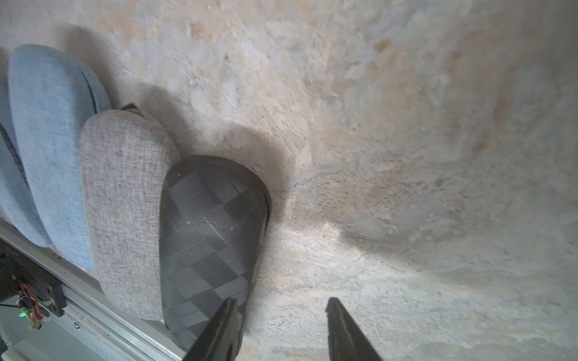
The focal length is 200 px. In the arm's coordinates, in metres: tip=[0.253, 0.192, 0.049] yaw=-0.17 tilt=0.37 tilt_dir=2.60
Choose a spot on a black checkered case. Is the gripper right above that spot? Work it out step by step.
Black checkered case: at (212, 234)
Spot straight below the gripper: (303, 253)
Offset right in the picture ~ -0.040 m
Offset up in the picture ~ 0.024 m
Picture right, in the arm's axes = (cos(yaw), sin(yaw)) = (cos(-0.17), sin(-0.17)) = (0.986, -0.169)
Picture up, in the arm's axes = (-sin(yaw), cos(yaw)) = (0.169, 0.986)
Move = offset right * picture right + offset up * picture up = -0.040 * (0.986, -0.169) + 0.024 * (0.169, 0.986) = (-0.035, 0.030) m
New position = tip + move = (0.253, 0.192) + (-0.035, 0.030) = (0.218, 0.222) m
Length of the move = sqrt((-0.035)**2 + 0.030**2) = 0.046 m
Lined up (within 0.02 m)? 0.046 >= 0.02, so no
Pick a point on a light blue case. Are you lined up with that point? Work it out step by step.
Light blue case: at (50, 140)
Spot straight below the gripper: (303, 253)
Offset right in the picture ~ -0.166 m
Offset up in the picture ~ 0.063 m
Picture right, in the arm's axes = (cos(yaw), sin(yaw)) = (cos(-0.17), sin(-0.17)) = (0.986, -0.169)
Picture up, in the arm's axes = (-sin(yaw), cos(yaw)) = (0.169, 0.986)
Move = offset right * picture right + offset up * picture up = -0.166 * (0.986, -0.169) + 0.063 * (0.169, 0.986) = (-0.153, 0.090) m
New position = tip + move = (0.253, 0.192) + (-0.153, 0.090) = (0.100, 0.282) m
Length of the move = sqrt((-0.153)**2 + 0.090**2) = 0.178 m
Lined up (within 0.02 m)? 0.178 >= 0.02, so no
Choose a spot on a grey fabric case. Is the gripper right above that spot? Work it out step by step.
Grey fabric case: at (125, 203)
Spot straight below the gripper: (303, 253)
Offset right in the picture ~ -0.103 m
Offset up in the picture ~ 0.031 m
Picture right, in the arm's axes = (cos(yaw), sin(yaw)) = (cos(-0.17), sin(-0.17)) = (0.986, -0.169)
Picture up, in the arm's axes = (-sin(yaw), cos(yaw)) = (0.169, 0.986)
Move = offset right * picture right + offset up * picture up = -0.103 * (0.986, -0.169) + 0.031 * (0.169, 0.986) = (-0.096, 0.048) m
New position = tip + move = (0.253, 0.192) + (-0.096, 0.048) = (0.157, 0.240) m
Length of the move = sqrt((-0.096)**2 + 0.048**2) = 0.107 m
Lined up (within 0.02 m)? 0.107 >= 0.02, so no
